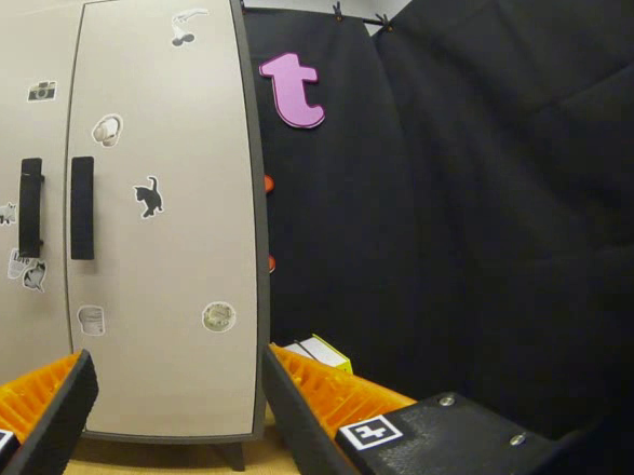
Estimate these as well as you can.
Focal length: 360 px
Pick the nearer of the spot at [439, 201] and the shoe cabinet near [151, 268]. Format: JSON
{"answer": "shoe cabinet near [151, 268]"}
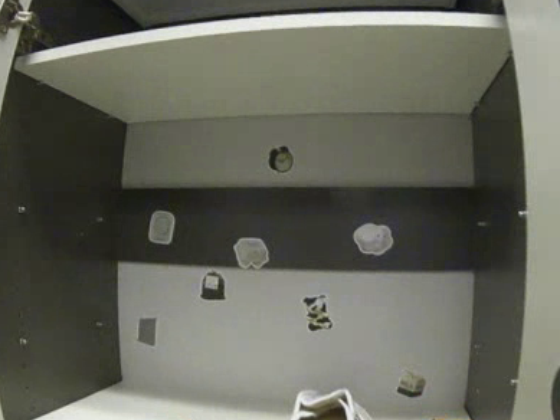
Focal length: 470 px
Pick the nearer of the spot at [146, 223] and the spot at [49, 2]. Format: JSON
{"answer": "spot at [49, 2]"}
